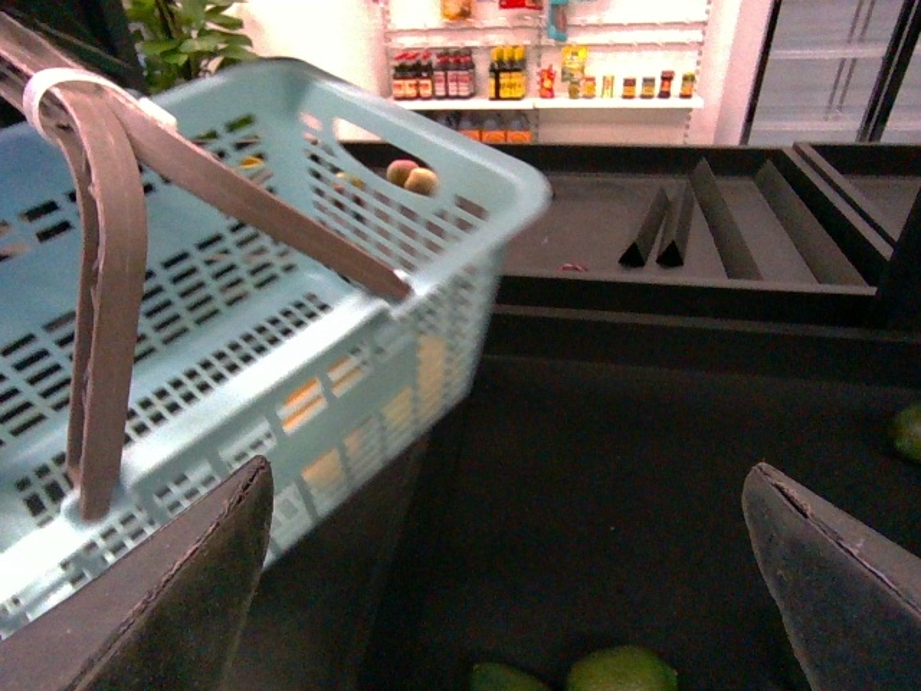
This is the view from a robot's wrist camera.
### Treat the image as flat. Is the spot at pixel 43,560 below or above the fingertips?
below

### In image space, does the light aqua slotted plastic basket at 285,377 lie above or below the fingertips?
above

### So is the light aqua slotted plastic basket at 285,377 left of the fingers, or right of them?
left

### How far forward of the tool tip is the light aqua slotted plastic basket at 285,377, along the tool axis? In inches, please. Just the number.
5

